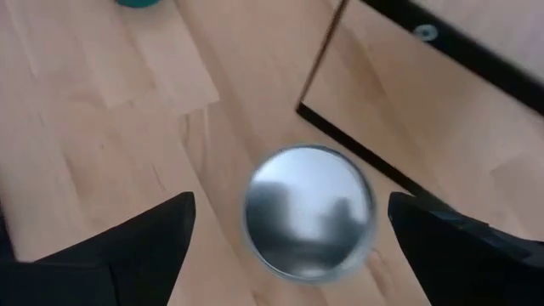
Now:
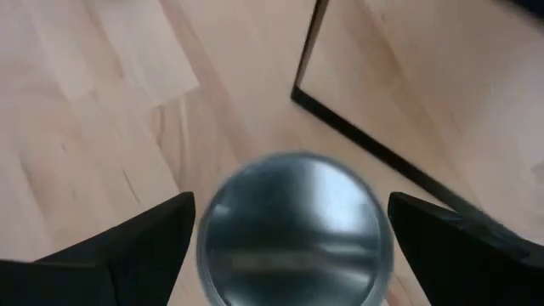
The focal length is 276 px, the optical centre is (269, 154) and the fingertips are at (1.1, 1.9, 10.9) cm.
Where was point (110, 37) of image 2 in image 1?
[145, 56]
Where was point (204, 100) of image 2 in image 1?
[223, 111]
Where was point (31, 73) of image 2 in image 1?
[77, 84]
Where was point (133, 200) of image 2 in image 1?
[159, 189]
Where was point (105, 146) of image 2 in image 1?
[138, 145]
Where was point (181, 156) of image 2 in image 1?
[203, 155]
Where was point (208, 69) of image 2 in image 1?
[228, 86]
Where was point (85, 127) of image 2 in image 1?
[121, 129]
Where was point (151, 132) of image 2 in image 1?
[178, 135]
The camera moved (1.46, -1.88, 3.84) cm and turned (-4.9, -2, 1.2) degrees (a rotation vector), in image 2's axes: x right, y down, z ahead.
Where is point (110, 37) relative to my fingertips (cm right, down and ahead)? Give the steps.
Same point in image 1: (145, 56)
Lens distortion: small
With the camera's turn undone = (145, 56) rotated by (4.9, 2, -1.2) degrees = (150, 33)
Disparity in x = 150 - 110 = 40 px
Pixels from centre = 150 - 269 = -119 px
Depth = (focal length * move right - pixels from centre * move ahead) / disparity = (276 * 1.46 - (-119) * 3.84) / 40 = (402.96 - (-456.96)) / 40 = 859.92 / 40 = 21.5 cm
Right of the camera ~ -12.6 cm
Down from the camera ~ -9.2 cm
Offset = (right, down, depth) - fingertips = (-12.6, -9.2, 21.5) - (1.1, 1.9, 10.9) = (-13.7, -11.1, 10.6) cm
Between the fingers? no
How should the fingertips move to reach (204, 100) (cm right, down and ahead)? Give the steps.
Same point in image 1: (223, 111)
Lens distortion: small
With the camera's turn undone = (223, 111) rotated by (4.9, 2, -1.2) degrees = (231, 88)
Disparity in x = 231 - 204 = 27 px
Pixels from centre = 231 - 269 = -38 px
Depth = (focal length * move right - pixels from centre * move ahead) / disparity = (276 * 1.46 - (-38) * 3.84) / 27 = (402.96 - (-145.92)) / 27 = 548.88 / 27 = 20.3 cm
Right of the camera = (x - centre x) * depth / focal length = (204 - 269) * 20.3 / 276 = -4.8 cm
Down from the camera = (y - centre y) * depth / focal length = (100 - 154) * 20.3 / 276 = -4.0 cm
Offset = (right, down, depth) - fingertips = (-4.8, -4.0, 20.3) - (1.1, 1.9, 10.9) = (-5.9, -5.9, 9.4) cm
Between the fingers? no
